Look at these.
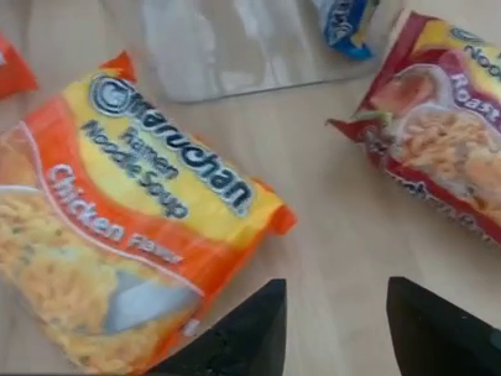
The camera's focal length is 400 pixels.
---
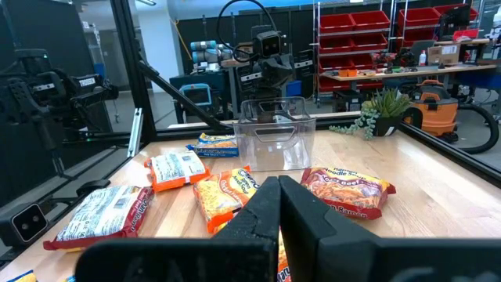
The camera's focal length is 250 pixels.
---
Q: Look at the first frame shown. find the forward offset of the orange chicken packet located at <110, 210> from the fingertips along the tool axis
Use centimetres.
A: 6.1
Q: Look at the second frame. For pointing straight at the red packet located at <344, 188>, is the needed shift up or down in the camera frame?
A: down
